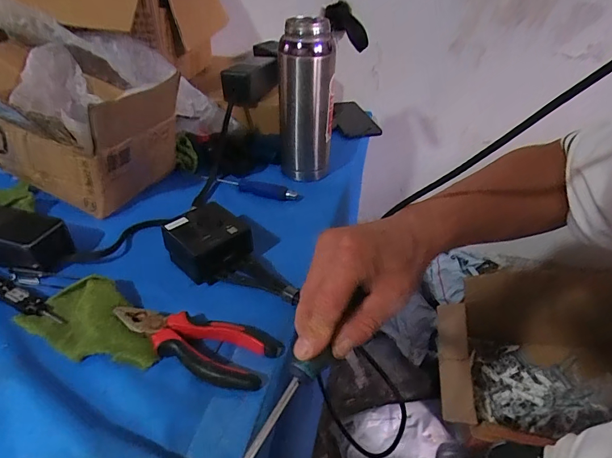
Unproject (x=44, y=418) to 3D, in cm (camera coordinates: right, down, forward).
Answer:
(-20.0, 14.5, 30.3)

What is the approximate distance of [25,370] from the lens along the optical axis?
33.7 centimetres

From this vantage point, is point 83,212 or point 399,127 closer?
point 83,212

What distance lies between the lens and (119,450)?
0.283 m

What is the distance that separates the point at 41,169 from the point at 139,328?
298 mm

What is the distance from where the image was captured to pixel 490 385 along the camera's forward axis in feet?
3.054

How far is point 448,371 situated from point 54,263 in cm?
74.9

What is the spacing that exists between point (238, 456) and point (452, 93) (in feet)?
2.521

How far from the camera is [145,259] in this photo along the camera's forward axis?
477 millimetres

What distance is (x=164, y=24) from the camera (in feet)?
2.043

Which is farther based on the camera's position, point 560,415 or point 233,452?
point 560,415

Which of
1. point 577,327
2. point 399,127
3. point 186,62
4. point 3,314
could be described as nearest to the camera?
point 3,314

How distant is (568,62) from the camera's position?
0.743 metres

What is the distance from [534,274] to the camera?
945 mm

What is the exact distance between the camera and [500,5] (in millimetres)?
715

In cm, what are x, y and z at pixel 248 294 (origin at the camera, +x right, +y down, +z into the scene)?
(-6.0, 6.9, 41.4)

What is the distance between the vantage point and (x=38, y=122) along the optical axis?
1.373 feet

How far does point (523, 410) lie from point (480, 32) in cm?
80.4

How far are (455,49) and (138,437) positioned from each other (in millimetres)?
806

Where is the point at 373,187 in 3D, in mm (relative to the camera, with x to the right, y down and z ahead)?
(156, -95, 909)

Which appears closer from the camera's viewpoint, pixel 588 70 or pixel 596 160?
pixel 596 160

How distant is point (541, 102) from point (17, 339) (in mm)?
922

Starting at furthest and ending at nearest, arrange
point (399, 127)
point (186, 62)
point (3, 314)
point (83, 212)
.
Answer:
point (399, 127) > point (186, 62) > point (83, 212) > point (3, 314)
